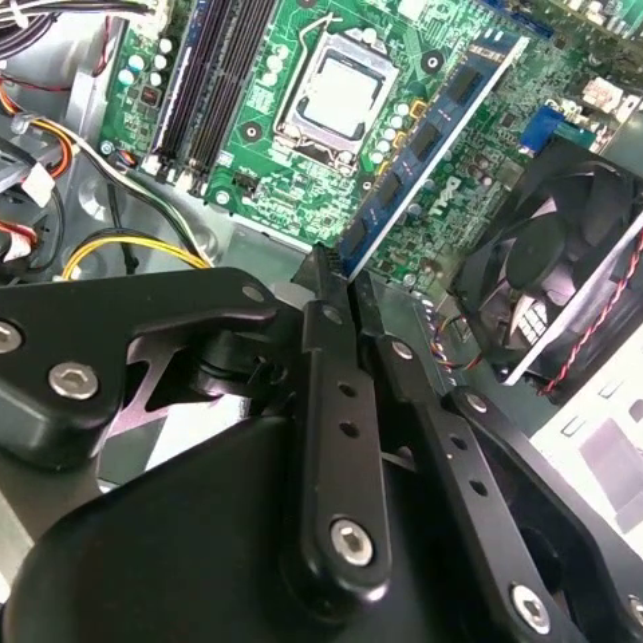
* **the processor socket @ (338, 87) aperture needed:** 1.9 in.
* **object length the processor socket @ (338, 87):** 2.7 in.
* **range the black fan @ (551, 255) to the ram @ (437, 133):** 4.0 in.
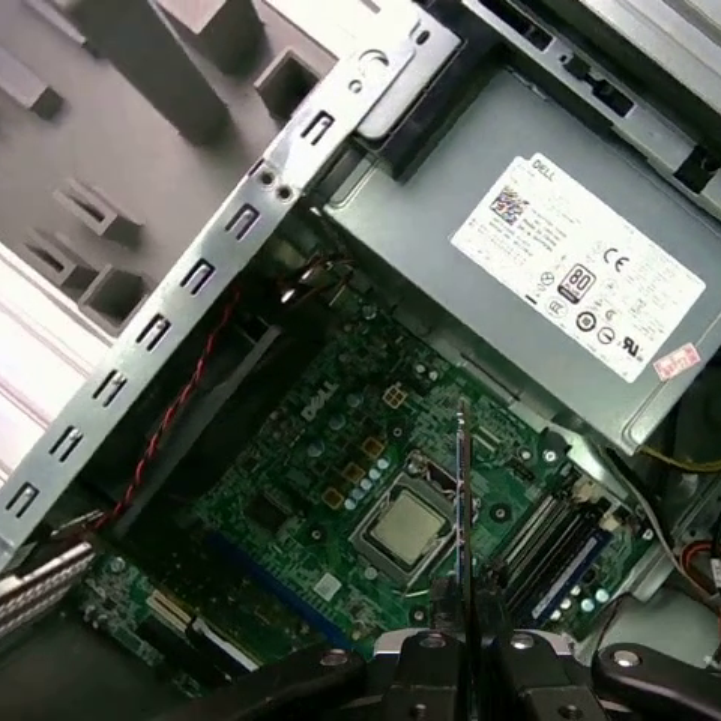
* **the grey power supply @ (580, 287) aperture needed:** 4.5 in.
